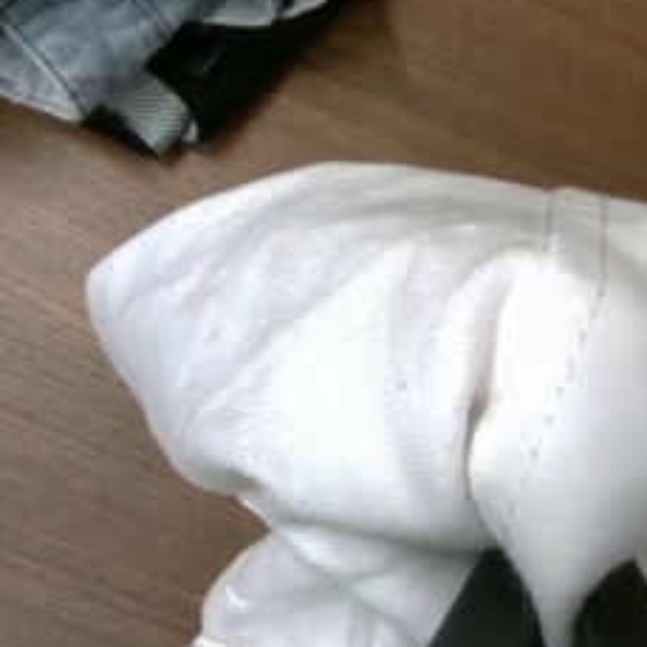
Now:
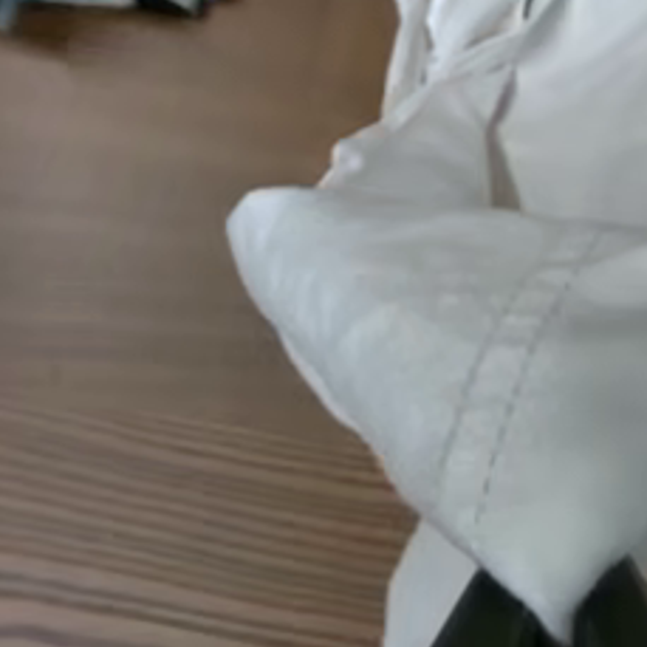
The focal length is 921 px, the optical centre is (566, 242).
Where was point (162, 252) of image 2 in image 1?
out of view
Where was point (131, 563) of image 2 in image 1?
out of view
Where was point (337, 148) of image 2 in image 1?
hidden
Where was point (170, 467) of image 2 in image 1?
out of view
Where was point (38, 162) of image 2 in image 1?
out of view
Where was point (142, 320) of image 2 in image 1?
out of view
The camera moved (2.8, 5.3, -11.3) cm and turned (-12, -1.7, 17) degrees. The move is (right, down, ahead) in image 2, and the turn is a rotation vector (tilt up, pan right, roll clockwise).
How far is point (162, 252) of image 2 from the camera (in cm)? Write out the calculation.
Match in image 1: out of view, so can't triangulate
Depth by eye: about 44.0 cm
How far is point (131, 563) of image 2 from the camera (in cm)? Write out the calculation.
Match in image 1: out of view, so can't triangulate
Depth by eye: about 43.2 cm
